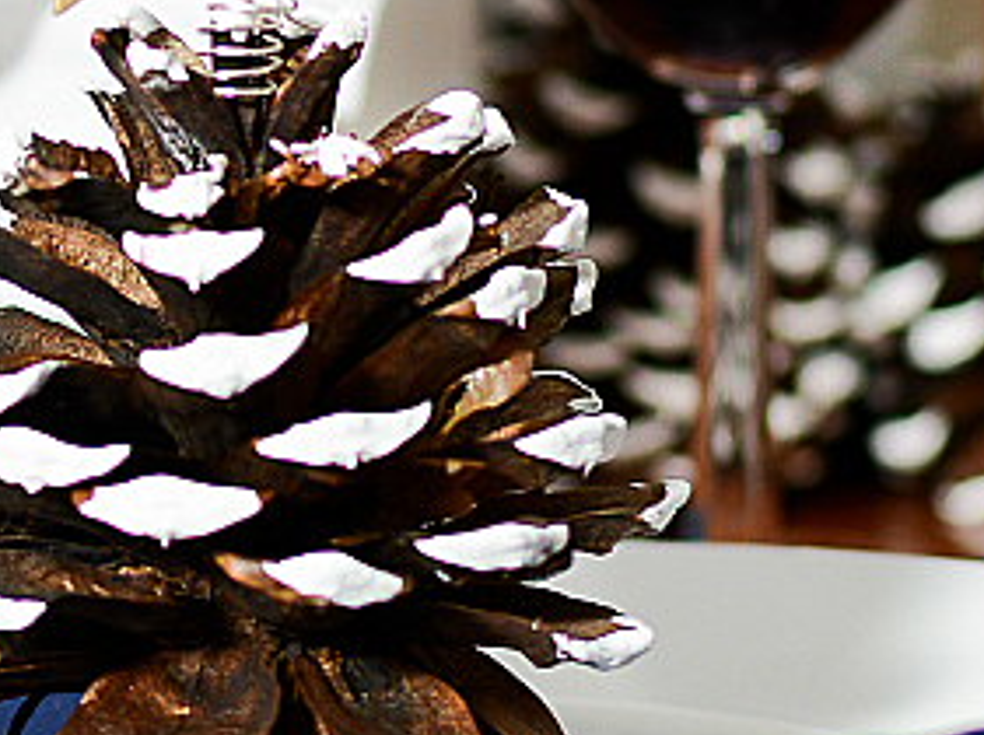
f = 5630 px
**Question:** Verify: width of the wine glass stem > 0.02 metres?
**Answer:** No.

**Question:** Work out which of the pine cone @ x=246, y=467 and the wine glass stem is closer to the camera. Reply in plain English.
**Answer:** The pine cone is in front.

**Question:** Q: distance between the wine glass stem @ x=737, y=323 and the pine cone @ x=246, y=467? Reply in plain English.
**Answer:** About 0.176 metres, straight-line.

